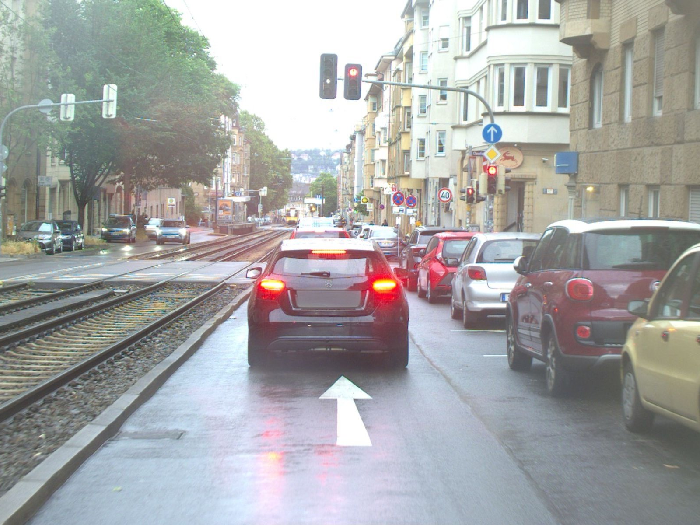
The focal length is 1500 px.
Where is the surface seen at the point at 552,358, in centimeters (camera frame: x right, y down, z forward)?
(182, 86, 1351)

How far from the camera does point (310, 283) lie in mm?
15740

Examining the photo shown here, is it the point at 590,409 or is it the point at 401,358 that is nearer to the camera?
the point at 590,409

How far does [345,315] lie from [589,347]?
3.21m

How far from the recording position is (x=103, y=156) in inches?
3095

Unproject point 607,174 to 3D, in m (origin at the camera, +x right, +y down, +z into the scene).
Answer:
(6.34, -2.15, 36.97)

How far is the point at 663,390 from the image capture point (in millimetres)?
10694

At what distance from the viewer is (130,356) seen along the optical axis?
17.6 metres

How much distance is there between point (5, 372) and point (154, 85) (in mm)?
63845

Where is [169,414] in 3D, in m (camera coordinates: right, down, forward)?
(-1.52, 1.27, 12.59)

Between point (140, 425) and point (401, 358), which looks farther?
point (401, 358)

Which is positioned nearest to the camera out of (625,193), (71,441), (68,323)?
(71,441)

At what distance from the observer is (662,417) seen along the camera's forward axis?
11278mm

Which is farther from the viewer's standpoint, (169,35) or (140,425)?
(169,35)

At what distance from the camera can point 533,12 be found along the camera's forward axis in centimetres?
6021

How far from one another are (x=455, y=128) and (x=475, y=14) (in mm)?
9998

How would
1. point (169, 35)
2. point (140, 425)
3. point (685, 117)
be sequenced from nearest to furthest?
point (140, 425) → point (685, 117) → point (169, 35)

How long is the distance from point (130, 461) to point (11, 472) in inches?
42.9

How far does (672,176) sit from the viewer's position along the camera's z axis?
2986 cm

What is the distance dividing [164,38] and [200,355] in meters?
62.8

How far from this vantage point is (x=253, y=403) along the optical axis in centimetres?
1334

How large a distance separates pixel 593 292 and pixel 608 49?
2515 centimetres

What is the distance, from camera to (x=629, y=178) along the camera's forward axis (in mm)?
34228
